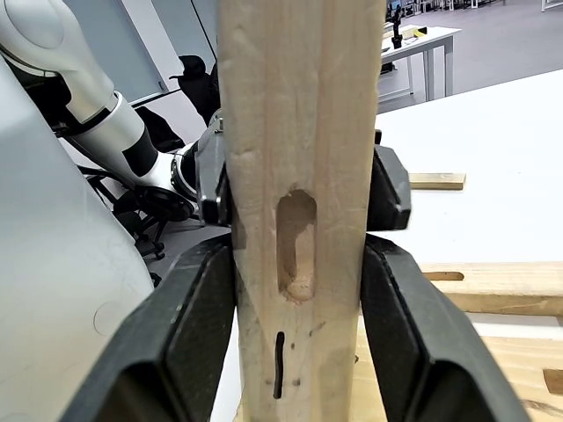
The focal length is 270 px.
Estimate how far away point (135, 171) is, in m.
0.320
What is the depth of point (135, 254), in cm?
24.0
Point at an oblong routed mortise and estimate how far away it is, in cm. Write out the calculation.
Position in the image: (297, 241)
Edge pixels: (276, 246), (314, 246)
Size in pixels = 314 - 276 = 38 px
Real size ≈ 1.1 cm
Depth = focal length × real size / size in pixels = 270 × 1.1 / 38 = 7.8 cm
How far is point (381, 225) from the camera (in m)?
0.078
